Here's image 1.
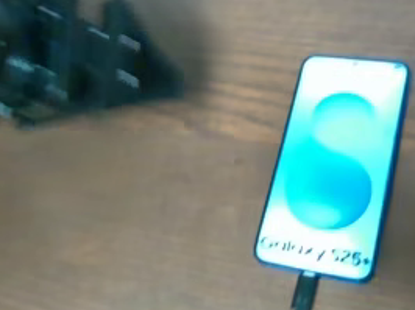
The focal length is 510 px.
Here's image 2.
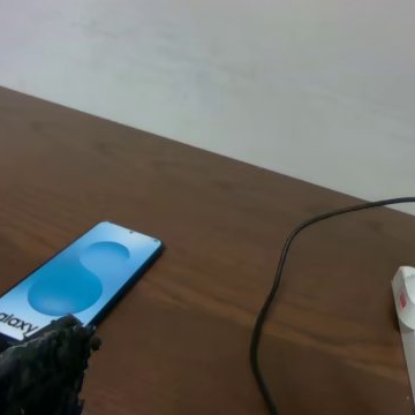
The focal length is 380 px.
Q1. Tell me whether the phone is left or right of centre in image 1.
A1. right

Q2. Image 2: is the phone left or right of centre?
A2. left

